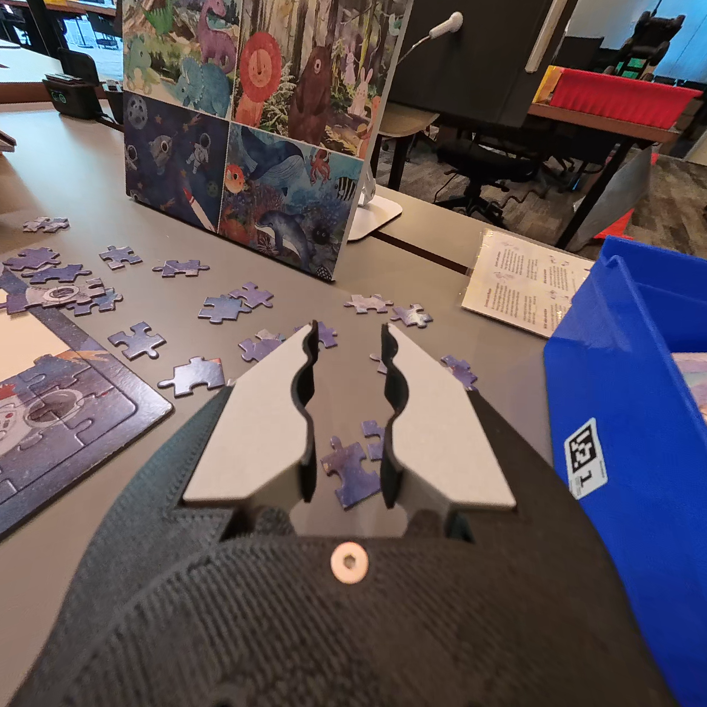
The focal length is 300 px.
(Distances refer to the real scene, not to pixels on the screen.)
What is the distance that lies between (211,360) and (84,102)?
0.700m

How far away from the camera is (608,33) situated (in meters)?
4.044

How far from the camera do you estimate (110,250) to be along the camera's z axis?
305mm

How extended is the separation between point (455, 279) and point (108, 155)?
0.562 meters

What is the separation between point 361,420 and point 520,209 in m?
3.063

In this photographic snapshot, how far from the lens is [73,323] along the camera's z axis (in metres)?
0.233

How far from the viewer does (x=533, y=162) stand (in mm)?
1761

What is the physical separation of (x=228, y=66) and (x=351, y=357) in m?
0.300

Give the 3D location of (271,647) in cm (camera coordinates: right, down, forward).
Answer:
(-1.1, 4.0, 4.1)

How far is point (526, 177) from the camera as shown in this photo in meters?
1.800

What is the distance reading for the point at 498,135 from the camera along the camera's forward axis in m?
1.544

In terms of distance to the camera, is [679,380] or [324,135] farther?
[324,135]

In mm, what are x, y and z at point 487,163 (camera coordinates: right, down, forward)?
(761, -1082, 1731)

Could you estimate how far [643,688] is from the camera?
41 mm

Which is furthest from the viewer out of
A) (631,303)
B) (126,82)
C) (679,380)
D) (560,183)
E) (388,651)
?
(560,183)

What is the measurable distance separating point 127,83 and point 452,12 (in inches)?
13.35

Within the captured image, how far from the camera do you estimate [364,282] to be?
0.324 meters

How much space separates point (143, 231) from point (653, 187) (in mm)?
5231

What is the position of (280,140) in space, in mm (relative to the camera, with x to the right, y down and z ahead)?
(-70, -202, 288)

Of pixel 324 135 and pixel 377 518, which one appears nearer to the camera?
pixel 377 518

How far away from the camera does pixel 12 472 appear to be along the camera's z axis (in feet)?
0.522

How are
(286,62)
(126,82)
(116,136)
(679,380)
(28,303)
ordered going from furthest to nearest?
(116,136) > (126,82) > (286,62) > (28,303) > (679,380)

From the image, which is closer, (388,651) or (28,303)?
(388,651)
